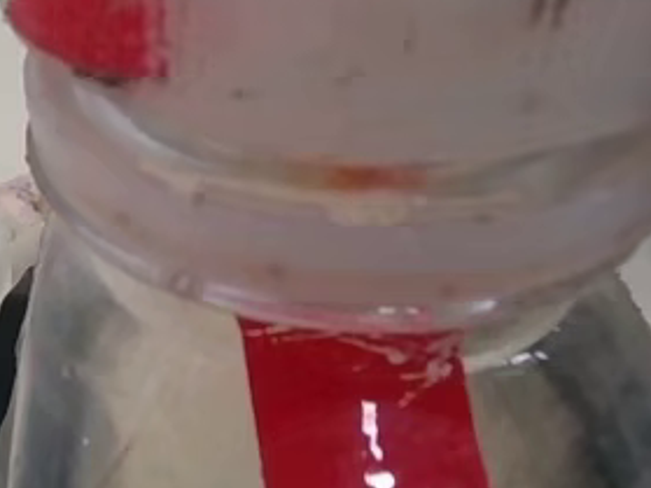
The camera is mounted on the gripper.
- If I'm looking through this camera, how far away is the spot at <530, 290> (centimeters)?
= 6.2
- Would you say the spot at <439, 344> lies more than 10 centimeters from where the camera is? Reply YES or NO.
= NO.
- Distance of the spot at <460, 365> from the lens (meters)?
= 0.062
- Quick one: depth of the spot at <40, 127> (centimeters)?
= 6.1
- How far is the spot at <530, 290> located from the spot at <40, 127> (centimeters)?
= 3.5
